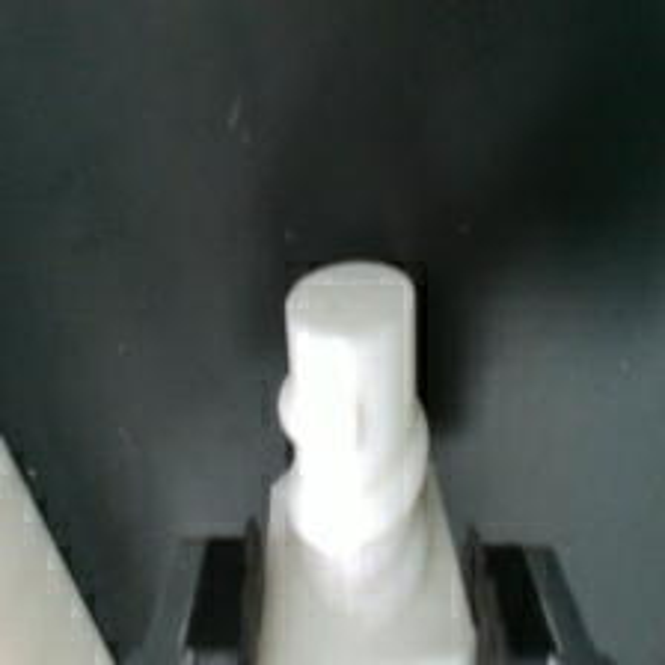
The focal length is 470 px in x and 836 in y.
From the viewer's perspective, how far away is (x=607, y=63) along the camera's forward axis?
0.260ft

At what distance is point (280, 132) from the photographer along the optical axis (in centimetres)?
8.5

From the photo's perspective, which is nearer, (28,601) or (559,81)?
(559,81)

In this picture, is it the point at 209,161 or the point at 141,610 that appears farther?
the point at 141,610

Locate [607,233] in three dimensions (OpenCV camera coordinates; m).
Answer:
(0.049, -0.010, 0.086)

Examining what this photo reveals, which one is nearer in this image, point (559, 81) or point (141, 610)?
point (559, 81)

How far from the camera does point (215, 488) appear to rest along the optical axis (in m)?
0.10

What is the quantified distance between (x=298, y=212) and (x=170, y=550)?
5.6 centimetres

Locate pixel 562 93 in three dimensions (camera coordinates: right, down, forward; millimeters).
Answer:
(39, -23, 81)

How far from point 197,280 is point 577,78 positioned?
7.2cm

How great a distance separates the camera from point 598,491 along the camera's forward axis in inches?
3.94

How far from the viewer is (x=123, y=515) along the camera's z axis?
0.11 m

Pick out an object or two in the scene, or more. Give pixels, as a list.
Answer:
- leg (357, 402)

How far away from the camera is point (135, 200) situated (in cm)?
8.9

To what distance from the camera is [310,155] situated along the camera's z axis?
85 mm

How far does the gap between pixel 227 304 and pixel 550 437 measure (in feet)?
0.22

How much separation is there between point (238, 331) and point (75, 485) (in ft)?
0.15

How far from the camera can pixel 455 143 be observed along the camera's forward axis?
8.4 cm
